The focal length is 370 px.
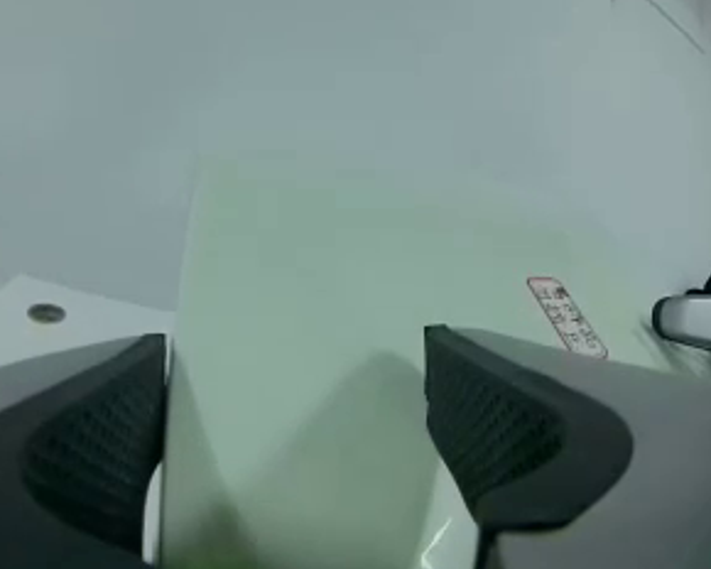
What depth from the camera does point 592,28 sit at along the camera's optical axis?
41.00 inches

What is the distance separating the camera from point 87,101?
65.3cm

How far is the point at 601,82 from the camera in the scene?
1.136 metres

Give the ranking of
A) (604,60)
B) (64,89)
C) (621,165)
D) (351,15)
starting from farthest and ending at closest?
1. (621,165)
2. (604,60)
3. (351,15)
4. (64,89)

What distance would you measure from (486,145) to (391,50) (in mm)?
418

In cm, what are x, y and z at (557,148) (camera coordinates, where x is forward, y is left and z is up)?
(115.6, -70.7, 41.7)

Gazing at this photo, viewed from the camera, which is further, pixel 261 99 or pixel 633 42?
pixel 633 42

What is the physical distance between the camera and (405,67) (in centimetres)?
87.6

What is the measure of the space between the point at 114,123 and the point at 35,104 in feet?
0.707

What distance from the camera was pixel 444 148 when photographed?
100.9 cm

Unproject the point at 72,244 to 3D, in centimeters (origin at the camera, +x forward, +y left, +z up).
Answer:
(77.9, 70.3, 5.6)

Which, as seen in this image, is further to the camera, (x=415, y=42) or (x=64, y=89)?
(x=415, y=42)

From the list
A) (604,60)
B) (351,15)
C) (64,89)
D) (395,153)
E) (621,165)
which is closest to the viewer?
(64,89)

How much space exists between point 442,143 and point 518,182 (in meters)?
0.324

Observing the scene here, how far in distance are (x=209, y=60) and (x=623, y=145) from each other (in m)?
1.544

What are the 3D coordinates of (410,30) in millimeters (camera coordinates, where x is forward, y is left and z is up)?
(838, -173, 664)

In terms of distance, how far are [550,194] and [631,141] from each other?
520 mm

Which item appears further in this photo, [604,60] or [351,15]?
[604,60]

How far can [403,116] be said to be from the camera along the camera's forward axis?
0.929 meters

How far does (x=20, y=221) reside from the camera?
0.712 metres

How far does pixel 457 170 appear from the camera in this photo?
1.050m

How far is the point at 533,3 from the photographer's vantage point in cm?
92.8

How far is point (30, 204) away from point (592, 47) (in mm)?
1857
